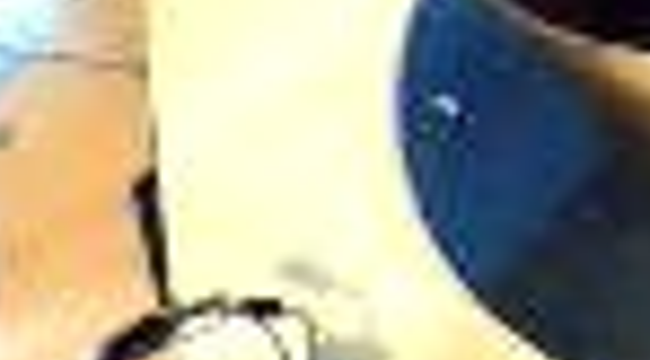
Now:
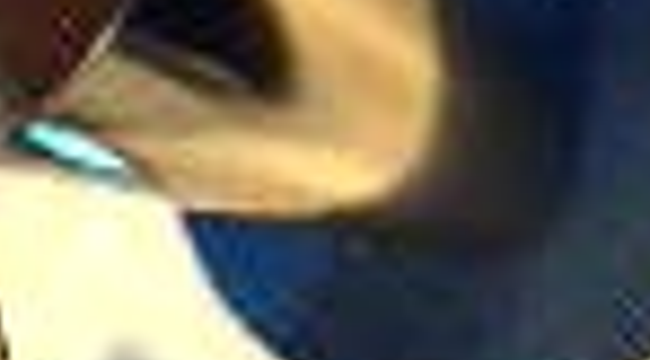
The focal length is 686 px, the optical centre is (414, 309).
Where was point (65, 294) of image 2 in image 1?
[250, 196]
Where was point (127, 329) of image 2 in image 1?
[312, 243]
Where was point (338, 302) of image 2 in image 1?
[548, 262]
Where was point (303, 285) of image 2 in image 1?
[513, 238]
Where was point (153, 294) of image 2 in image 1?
[356, 214]
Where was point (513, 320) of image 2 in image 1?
out of view
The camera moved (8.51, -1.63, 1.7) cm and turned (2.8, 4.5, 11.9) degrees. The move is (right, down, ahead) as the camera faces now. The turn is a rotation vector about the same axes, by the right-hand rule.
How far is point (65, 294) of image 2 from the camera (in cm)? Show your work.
Match in image 1: (250, 196)
Lens distortion: too large to triangulate
Estimated depth: about 50.5 cm
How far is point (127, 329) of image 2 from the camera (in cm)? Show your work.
Match in image 1: (312, 243)
Lens distortion: too large to triangulate
Estimated depth: about 47.3 cm
